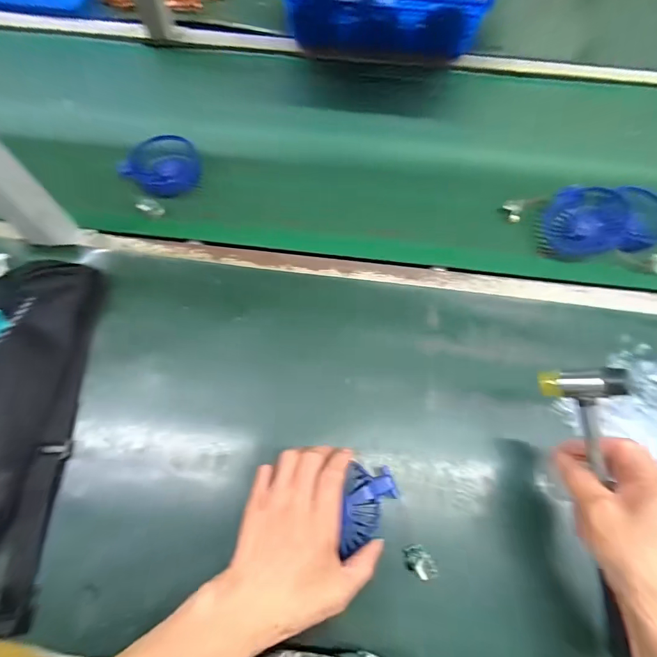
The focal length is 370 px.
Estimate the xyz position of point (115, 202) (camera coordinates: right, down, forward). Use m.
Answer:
(-0.321, -0.189, 0.555)

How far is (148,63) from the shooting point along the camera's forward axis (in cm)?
55.9

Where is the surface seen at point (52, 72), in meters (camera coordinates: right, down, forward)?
(-0.341, -0.316, 0.454)

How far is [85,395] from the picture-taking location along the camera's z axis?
393mm

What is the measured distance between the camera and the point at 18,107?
0.41 m

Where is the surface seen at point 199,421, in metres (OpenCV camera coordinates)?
(-0.138, 0.099, 0.393)

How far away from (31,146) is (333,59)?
0.52 metres

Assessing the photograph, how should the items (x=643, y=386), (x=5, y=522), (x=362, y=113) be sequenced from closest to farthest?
1. (x=5, y=522)
2. (x=643, y=386)
3. (x=362, y=113)

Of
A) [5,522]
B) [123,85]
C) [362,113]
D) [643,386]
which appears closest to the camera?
[5,522]

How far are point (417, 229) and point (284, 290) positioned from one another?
496 millimetres

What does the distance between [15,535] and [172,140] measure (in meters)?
0.47

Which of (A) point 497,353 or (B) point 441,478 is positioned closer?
(B) point 441,478

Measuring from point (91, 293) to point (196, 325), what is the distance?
0.393 feet

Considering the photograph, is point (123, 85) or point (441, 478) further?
point (123, 85)

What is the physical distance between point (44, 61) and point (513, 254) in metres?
0.84

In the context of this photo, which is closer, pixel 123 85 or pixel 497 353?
pixel 497 353

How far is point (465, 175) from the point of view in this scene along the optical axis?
77.0 centimetres

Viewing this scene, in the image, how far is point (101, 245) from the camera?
1.503ft

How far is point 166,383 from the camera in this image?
0.40 metres

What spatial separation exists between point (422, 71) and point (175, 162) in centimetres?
49.0

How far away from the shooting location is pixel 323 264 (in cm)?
47.5

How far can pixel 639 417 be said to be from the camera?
38.1cm

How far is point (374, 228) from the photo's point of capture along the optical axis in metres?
0.84
